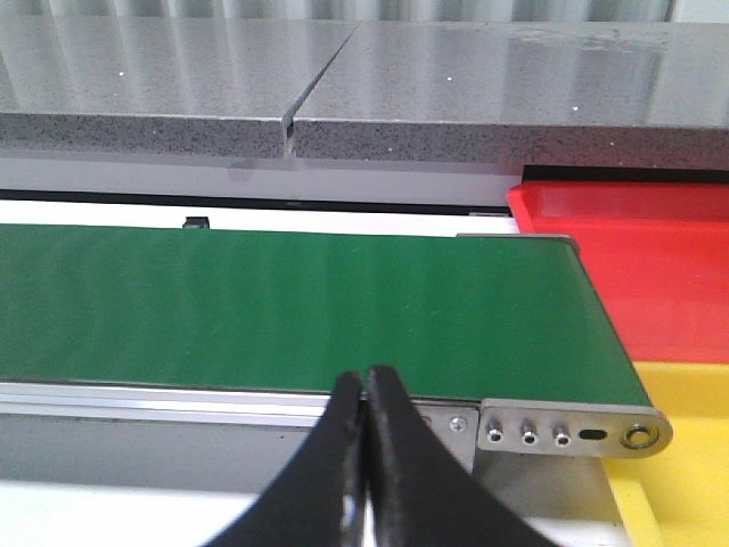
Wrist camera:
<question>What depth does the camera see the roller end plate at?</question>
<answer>24.2 centimeters</answer>
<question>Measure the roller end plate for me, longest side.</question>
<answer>8.1 centimeters</answer>
